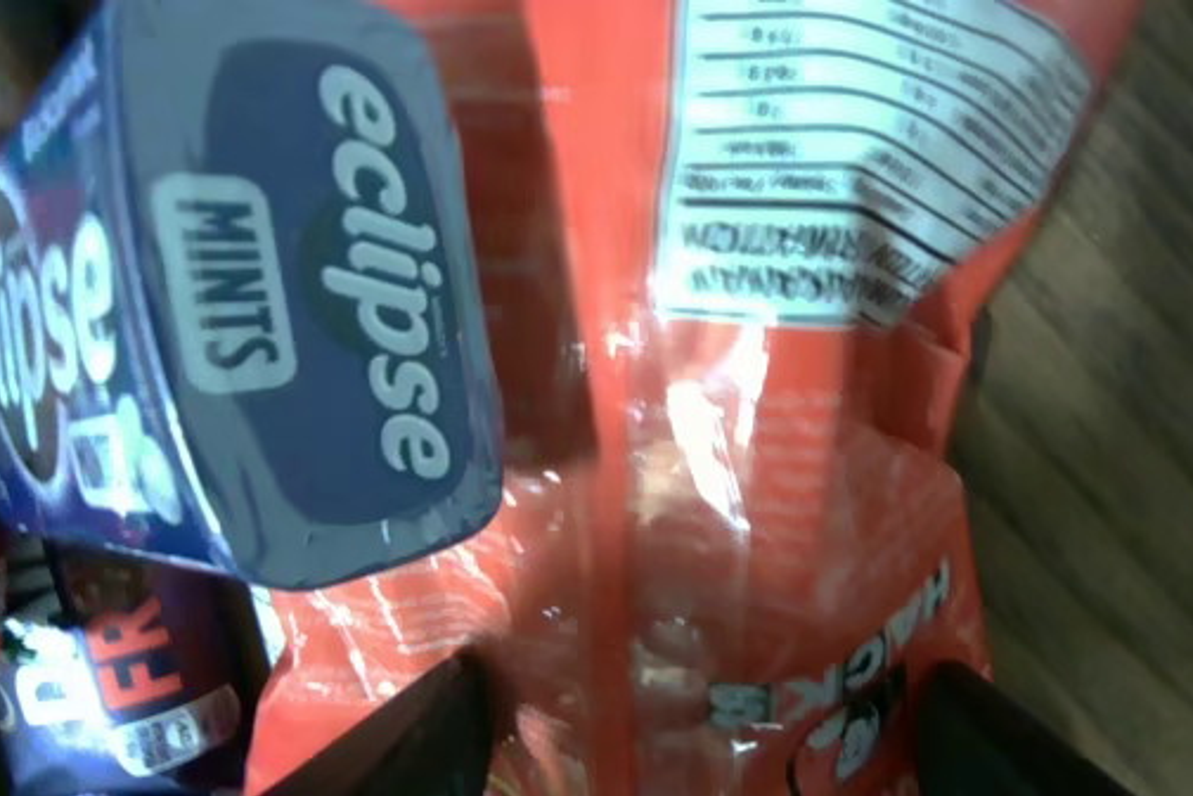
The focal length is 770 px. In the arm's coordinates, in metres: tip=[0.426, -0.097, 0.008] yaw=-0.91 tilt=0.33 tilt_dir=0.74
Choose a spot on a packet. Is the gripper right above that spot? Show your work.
Packet: at (763, 167)
Where the gripper would land: (690, 699)
Error right in the image ≈ 0.007 m
Error up in the image ≈ 0.059 m
Image right, in the arm's axes = (cos(yaw), sin(yaw)) = (cos(-0.91), sin(-0.91)) = (0.614, -0.790)
Image up, in the arm's axes = (-sin(yaw), cos(yaw)) = (0.790, 0.614)
Move = error right * image right + error up * image up = 0.007 * (0.614, -0.790) + 0.059 * (0.790, 0.614) = (0.051, 0.031) m
Goal = tip + move = (0.426, -0.097) + (0.051, 0.031) = (0.477, -0.066) m
Length of the move = sqrt(0.051^2 + 0.031^2) = 0.060 m
Lined up (within 0.02 m)? 0.060 >= 0.02, so no
